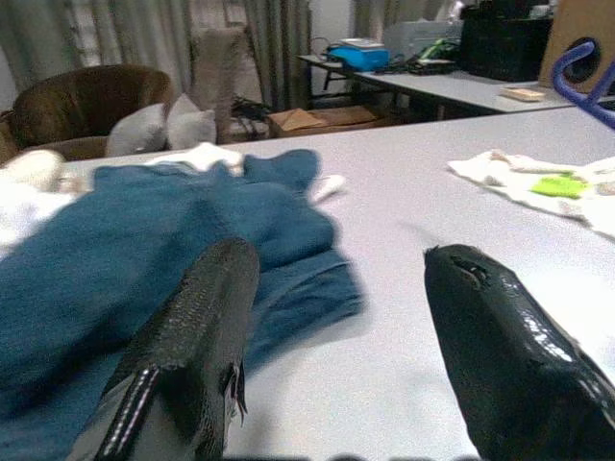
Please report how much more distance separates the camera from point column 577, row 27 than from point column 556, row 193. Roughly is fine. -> 22 inches
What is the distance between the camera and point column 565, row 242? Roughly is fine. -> 14 inches
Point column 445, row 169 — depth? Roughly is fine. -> 21 inches
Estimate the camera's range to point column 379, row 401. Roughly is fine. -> 9 inches
